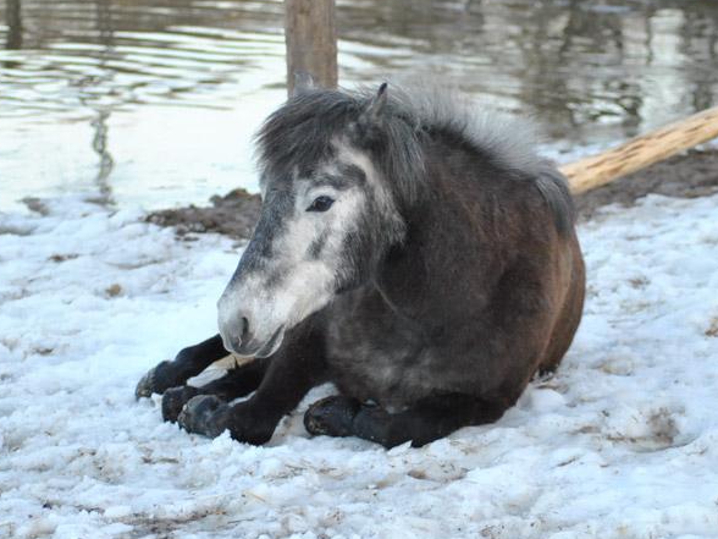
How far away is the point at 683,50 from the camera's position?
25.1 meters

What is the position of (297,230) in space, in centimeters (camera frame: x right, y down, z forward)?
(-19, -12, 744)

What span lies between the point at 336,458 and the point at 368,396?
781 millimetres

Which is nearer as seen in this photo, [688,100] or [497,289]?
[497,289]

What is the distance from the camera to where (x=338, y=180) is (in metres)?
7.53

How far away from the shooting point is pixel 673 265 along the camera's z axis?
39.2ft

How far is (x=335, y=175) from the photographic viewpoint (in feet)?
24.7

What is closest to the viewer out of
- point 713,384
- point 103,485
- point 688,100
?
point 103,485

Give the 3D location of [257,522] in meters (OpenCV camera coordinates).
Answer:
(-0.28, 0.70, 6.78)

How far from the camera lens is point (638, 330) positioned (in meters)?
10.4

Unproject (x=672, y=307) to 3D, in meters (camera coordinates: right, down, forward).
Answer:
(1.38, 0.17, 10.79)

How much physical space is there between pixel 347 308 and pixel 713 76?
1446 cm

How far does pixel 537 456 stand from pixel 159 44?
1853 cm

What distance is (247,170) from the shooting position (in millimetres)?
16703

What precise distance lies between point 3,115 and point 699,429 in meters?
12.1

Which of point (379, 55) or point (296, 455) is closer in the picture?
point (296, 455)

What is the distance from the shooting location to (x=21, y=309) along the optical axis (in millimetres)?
11113

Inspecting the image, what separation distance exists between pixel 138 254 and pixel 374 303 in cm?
478

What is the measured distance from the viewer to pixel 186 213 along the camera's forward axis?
14.3 meters

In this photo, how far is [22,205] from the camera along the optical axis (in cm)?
1497

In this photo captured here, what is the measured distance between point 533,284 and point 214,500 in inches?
65.6

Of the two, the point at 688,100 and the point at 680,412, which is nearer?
the point at 680,412

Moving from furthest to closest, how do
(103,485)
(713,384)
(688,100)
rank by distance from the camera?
(688,100) > (713,384) > (103,485)
